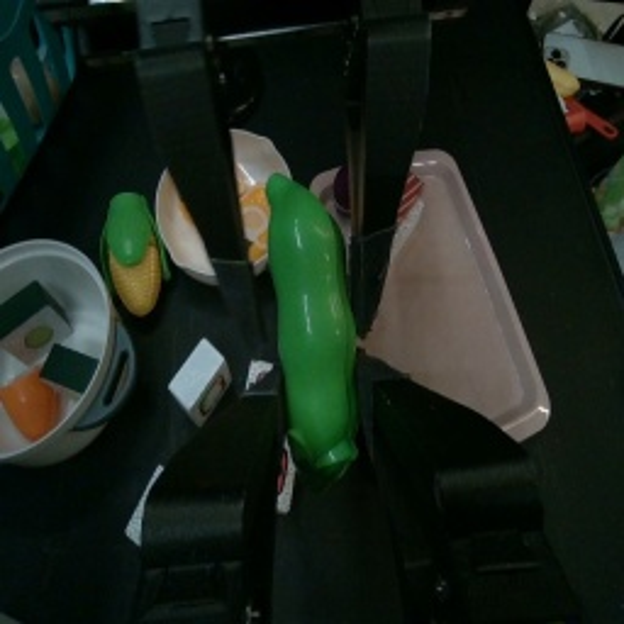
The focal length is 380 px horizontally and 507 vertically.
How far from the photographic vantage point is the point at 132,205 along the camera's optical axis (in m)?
0.355

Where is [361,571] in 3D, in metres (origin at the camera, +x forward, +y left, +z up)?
(0.274, -0.035, -0.139)

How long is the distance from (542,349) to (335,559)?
23.5 cm

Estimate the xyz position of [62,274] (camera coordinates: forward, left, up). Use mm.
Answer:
(324, 215, 26)

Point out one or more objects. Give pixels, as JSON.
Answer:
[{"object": "pod", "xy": [310, 318]}]

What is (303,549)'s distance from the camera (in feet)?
0.912

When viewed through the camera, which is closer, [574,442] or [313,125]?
[574,442]

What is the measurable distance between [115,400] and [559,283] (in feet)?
1.325

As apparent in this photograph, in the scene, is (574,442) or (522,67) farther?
(522,67)

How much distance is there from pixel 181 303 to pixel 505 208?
33.9 cm

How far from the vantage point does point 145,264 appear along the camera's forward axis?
0.341m

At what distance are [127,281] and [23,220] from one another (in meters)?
0.164

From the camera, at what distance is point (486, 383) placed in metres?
0.335

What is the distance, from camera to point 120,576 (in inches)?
10.84

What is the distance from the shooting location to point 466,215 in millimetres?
389

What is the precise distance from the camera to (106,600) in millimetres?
270

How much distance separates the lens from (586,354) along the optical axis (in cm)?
34.9
